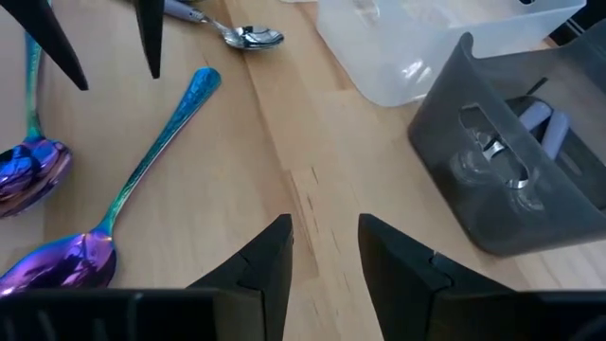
For the TCP to aim directly at the spoon at [72, 261], the required in-plane correction is 12.0 centimetres left and 3.6 centimetres down.
For the fingertips to be even with the spoon at [72, 261], the arm must advance 2.5 centimetres.
